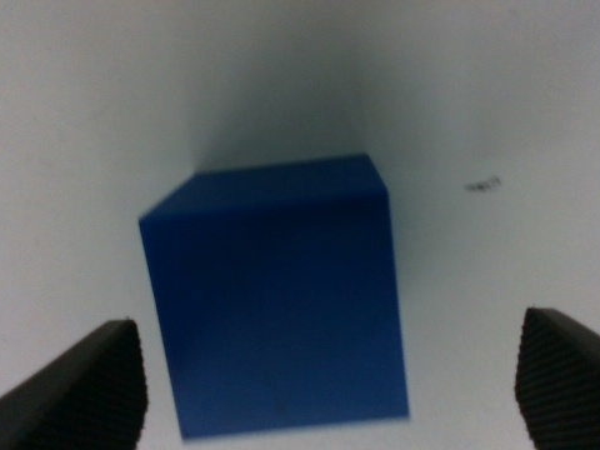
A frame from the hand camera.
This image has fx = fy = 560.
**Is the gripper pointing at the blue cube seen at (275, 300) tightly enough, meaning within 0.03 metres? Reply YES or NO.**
YES

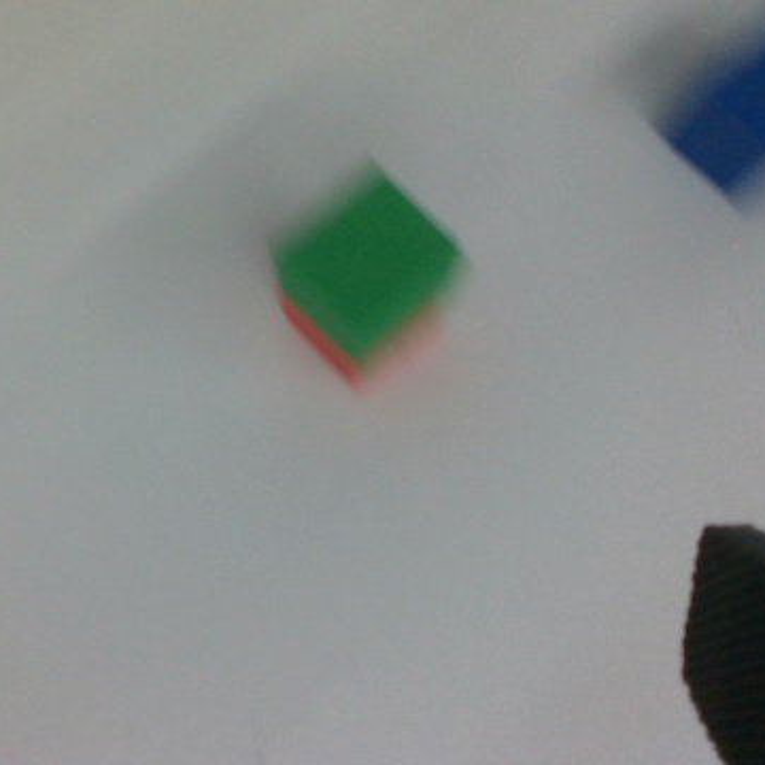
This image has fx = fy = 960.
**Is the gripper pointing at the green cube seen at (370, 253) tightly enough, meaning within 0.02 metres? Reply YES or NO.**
NO

